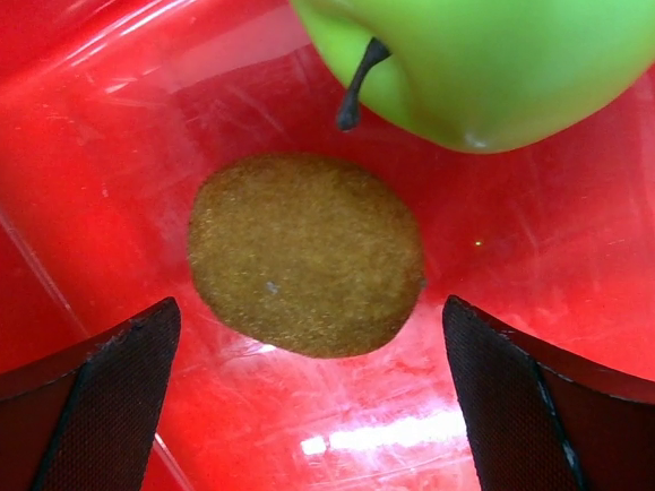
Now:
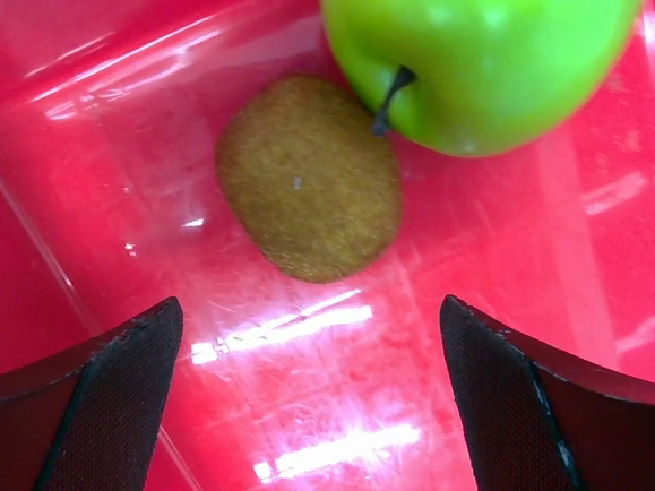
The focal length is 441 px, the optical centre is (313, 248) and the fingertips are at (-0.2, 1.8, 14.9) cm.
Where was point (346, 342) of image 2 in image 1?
[354, 365]
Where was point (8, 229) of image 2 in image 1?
out of view
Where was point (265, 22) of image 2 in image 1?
[244, 2]
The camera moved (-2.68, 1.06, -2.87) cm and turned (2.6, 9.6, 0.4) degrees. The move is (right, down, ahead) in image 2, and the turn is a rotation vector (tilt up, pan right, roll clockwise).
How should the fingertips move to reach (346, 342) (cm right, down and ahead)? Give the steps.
In image 1: (354, 365)
Lens distortion: small
With the camera's turn undone = (354, 365) rotated by (-2.6, -9.6, -0.4) degrees = (281, 386)
Parallax in x = 281 - 346 = -65 px
Pixels from centre = 281 - 313 = -32 px
Depth = (focal length * move right - pixels from centre * move ahead) / parallax = (441 * (-2.68) - (-32) * (-2.87)) / (-65) = (-1181.88 - 91.84) / (-65) = -1273.72 / (-65) = 19.6 cm
Right of the camera = (x - centre x) * depth / focal length = (346 - 313) * 19.6 / 441 = 1.5 cm
Down from the camera = (y - centre y) * depth / focal length = (342 - 248) * 19.6 / 441 = 4.2 cm
From the fingertips = (right, down, depth) - fingertips = (1.5, 4.2, 19.6) - (-0.2, 1.8, 14.9) = (1.7, 2.4, 4.7) cm
Between the fingers? no
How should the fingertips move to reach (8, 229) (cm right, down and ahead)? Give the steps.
In image 1: out of view, so can't triangulate
Depth ≈ 16.6 cm
Right of the camera = (x - centre x) * depth / focal length = (8 - 313) * 16.6 / 441 = -11.5 cm
Down from the camera = (y - centre y) * depth / focal length = (229 - 248) * 16.6 / 441 = -0.7 cm
From the fingertips = (right, down, depth) - fingertips = (-11.5, -0.7, 16.6) - (-0.2, 1.8, 14.9) = (-11.3, -2.5, 1.7) cm
Between the fingers? no
